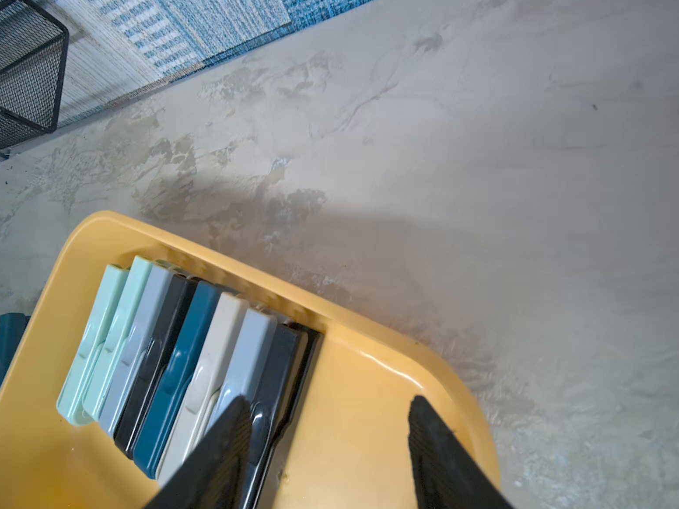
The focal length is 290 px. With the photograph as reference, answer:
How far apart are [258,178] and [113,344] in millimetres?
193

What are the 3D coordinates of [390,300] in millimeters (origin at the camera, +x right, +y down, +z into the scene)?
(37, 31, 219)

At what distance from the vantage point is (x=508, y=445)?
177 mm

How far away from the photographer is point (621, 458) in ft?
0.527

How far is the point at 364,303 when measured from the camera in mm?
225

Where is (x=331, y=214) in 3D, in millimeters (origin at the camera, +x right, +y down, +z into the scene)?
(-7, -32, 251)

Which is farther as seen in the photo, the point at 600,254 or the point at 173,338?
the point at 173,338

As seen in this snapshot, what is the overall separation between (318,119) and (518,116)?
163mm

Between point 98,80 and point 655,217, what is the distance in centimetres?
61.1

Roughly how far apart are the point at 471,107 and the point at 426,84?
4.3 centimetres

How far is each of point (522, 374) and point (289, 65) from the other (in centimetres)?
32.6

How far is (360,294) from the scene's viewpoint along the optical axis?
22.7cm

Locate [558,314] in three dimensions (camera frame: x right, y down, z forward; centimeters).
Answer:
(13.2, 3.4, 18.3)

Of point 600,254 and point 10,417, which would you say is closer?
point 600,254

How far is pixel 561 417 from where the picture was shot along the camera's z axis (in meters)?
0.172

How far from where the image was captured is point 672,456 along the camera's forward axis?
155 millimetres

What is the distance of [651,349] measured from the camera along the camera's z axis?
0.166 meters

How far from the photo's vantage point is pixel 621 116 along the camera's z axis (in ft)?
0.637

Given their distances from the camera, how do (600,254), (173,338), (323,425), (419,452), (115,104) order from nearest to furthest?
(419,452) < (600,254) < (323,425) < (173,338) < (115,104)

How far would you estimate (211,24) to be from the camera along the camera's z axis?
33.7 centimetres

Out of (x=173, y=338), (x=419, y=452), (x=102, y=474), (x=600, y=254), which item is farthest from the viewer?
(x=102, y=474)

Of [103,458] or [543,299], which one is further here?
[103,458]

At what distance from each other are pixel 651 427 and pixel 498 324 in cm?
8.1
